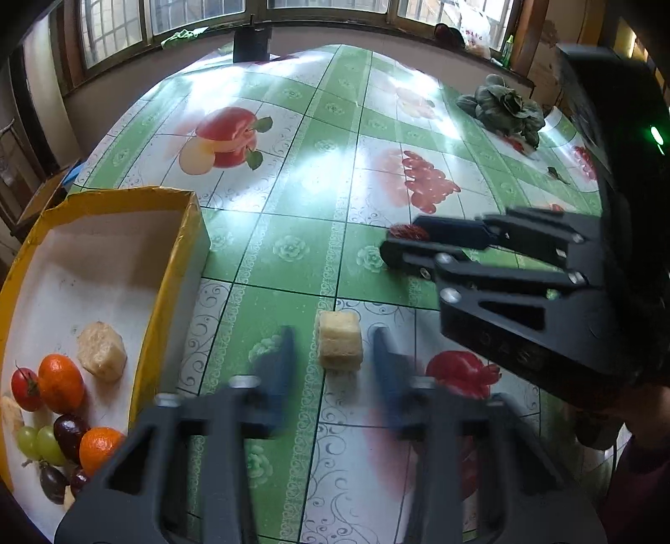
How distant is the date at (408, 231) from the pale cut fruit cube at (339, 341) (inches)? Leave out the unit. -> 3.4
Between the yellow-rimmed box at (184, 234) and the fruit-print tablecloth at (292, 201), which is nearer the lens? -> yellow-rimmed box
Please tell me the depth of the date at (408, 231) as seen from the camera. In inches, please. Leave out the unit. -> 6.1
